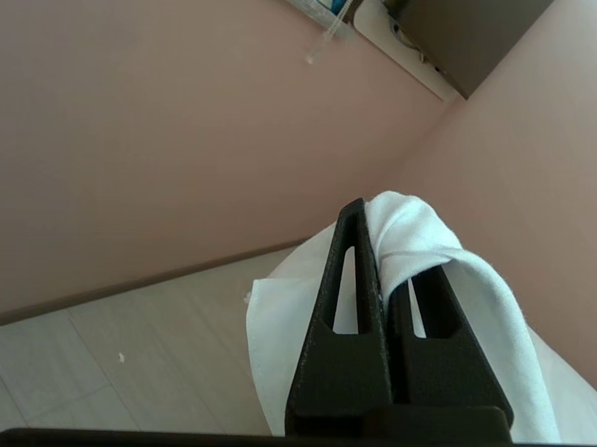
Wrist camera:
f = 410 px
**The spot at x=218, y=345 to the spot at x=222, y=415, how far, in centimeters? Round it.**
about 26 cm

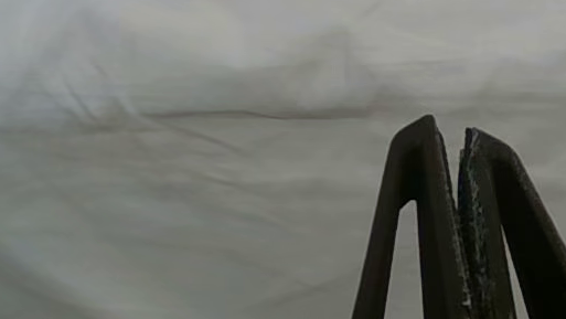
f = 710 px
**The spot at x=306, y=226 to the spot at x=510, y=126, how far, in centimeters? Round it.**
about 12 cm

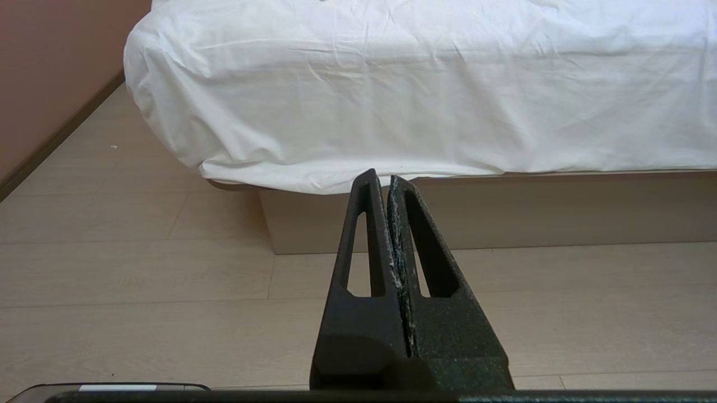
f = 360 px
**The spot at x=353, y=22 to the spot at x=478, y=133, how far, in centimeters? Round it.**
about 28 cm

